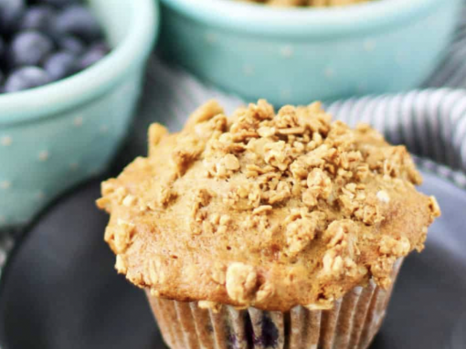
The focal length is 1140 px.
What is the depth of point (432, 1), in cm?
34.8
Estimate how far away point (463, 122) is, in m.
0.33
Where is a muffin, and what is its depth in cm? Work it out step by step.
Location: (268, 239)
Edges: (106, 239), (424, 239)
Size in pixels = 424 - 106 = 318 px
True size ≈ 7.6 cm
Depth = focal length · true size / size in pixels = 1140 · 7.6 / 318 = 27.2 cm
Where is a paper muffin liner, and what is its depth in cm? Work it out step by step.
Location: (272, 337)
Edges: (166, 344), (378, 328)
Size in pixels = √((378 - 166)² + (344 - 328)²) = 213 px
True size ≈ 5.2 cm
Depth = focal length · true size / size in pixels = 1140 · 5.2 / 213 = 27.8 cm
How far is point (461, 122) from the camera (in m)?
0.33
